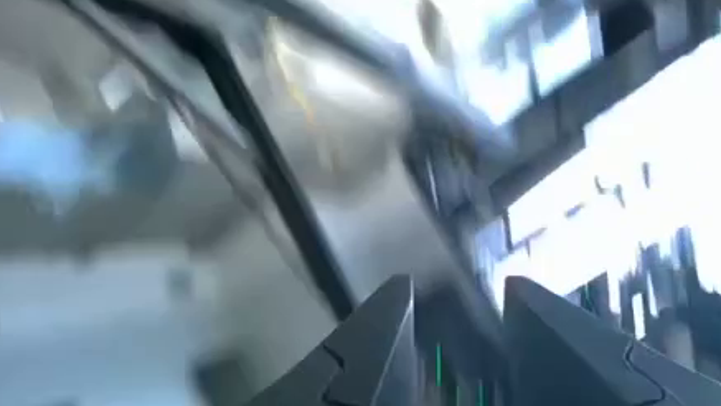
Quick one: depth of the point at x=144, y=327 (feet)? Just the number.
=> 11.2
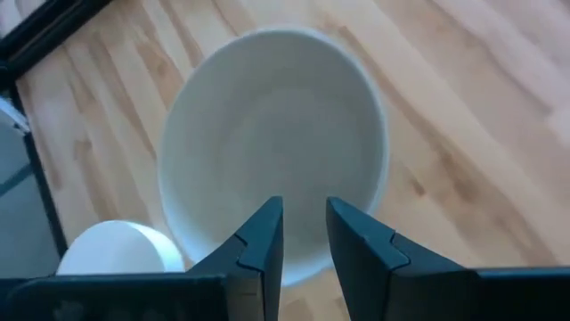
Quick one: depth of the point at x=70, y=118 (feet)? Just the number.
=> 1.5
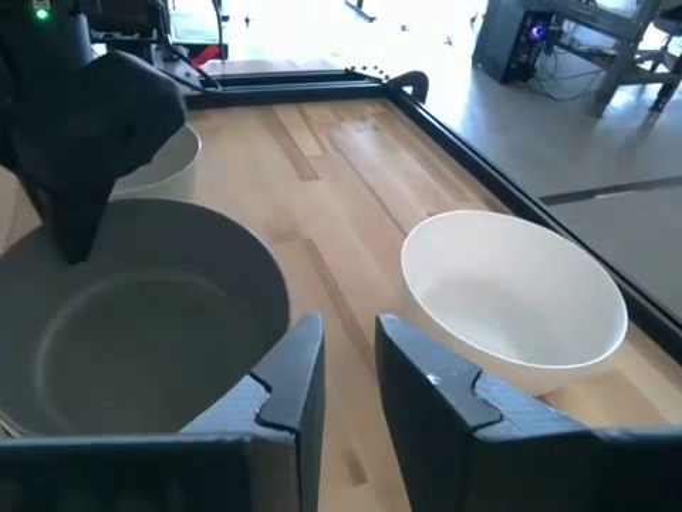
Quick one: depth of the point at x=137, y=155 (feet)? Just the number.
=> 0.7
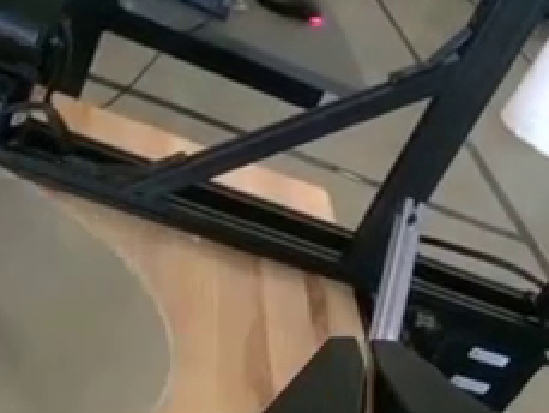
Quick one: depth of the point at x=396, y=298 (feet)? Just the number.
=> 2.2
